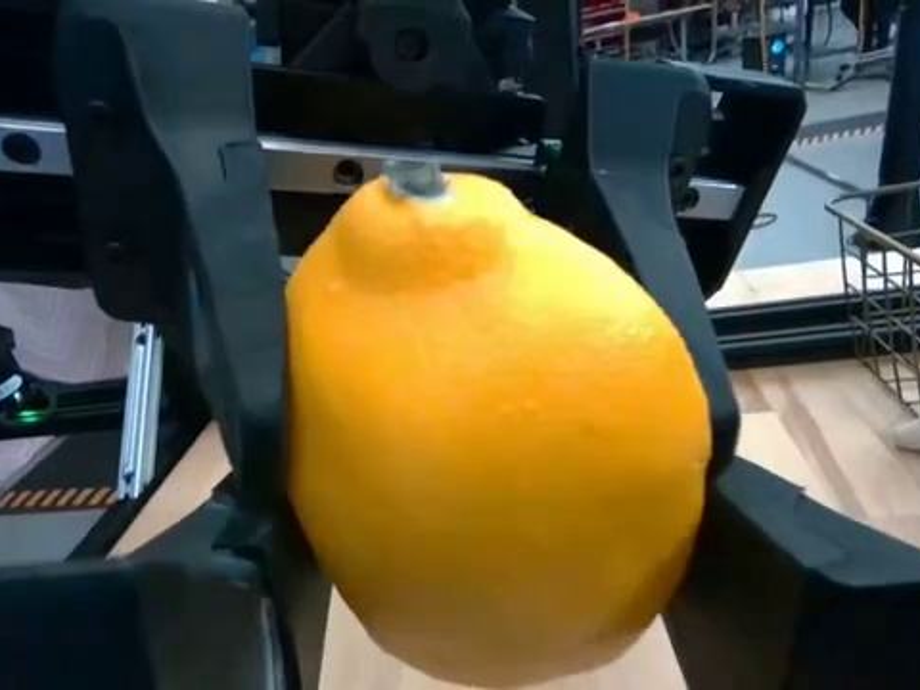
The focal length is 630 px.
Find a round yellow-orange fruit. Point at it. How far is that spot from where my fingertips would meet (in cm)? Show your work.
Where the fingertips would meet: at (485, 450), depth: about 10.9 cm
Round yellow-orange fruit: at (499, 428), depth: about 6.4 cm
Forward = object depth - fingertip depth = 6.4 - 10.9 = -4.5 cm
Right of the fingertips: about -0.3 cm
Down from the fingertips: about -1.0 cm
Total distance = sqrt(forward^2 + right^2 + down^2) = sqrt((-4.5)^2 + (-0.3)^2 + (-1.0)^2) = 4.6 cm
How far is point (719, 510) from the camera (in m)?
0.074
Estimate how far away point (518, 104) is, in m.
0.136
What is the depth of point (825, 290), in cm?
54.2
